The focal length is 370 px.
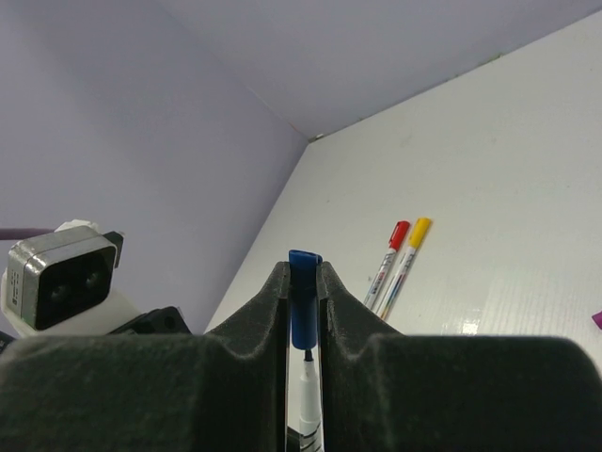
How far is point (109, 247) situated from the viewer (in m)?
0.19

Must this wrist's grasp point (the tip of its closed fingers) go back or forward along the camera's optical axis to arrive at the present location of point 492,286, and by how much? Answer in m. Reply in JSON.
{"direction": "forward", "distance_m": 0.185}

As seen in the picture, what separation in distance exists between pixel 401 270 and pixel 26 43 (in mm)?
763

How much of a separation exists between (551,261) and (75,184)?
75.7cm

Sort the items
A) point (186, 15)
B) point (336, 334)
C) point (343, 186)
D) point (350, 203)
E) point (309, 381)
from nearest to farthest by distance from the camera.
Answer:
point (336, 334) < point (309, 381) < point (350, 203) < point (343, 186) < point (186, 15)

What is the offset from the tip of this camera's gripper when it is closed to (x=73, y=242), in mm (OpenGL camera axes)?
(-114, 10, -31)

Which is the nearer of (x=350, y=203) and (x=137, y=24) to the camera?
(x=350, y=203)

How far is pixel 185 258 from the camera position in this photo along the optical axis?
2.611 ft

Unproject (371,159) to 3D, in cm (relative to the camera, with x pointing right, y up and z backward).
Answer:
(11.2, 12.5, -64.8)

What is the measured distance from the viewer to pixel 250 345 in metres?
0.07

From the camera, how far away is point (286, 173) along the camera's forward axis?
0.95 meters

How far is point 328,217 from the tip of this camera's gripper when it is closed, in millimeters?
497

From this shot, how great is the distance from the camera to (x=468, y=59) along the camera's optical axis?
593 mm

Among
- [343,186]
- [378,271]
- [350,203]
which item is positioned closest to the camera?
[378,271]

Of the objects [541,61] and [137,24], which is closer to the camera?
[541,61]

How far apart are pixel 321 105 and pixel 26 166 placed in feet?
1.95

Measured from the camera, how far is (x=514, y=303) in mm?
310

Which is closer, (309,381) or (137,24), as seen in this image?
(309,381)

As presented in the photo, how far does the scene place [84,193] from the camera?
69.7cm

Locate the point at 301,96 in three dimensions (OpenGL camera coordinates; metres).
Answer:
(-0.013, 0.309, -0.850)

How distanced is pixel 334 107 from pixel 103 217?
53.5 centimetres

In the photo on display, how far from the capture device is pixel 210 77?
84.9 cm

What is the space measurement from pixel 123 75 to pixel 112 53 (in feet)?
0.15

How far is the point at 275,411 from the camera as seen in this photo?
0.08 m

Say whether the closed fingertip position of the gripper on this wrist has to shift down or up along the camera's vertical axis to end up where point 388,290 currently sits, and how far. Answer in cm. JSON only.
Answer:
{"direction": "down", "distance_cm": 5.2}

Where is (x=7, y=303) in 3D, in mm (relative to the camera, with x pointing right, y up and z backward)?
(-144, -35, -175)

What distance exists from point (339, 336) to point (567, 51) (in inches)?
20.62
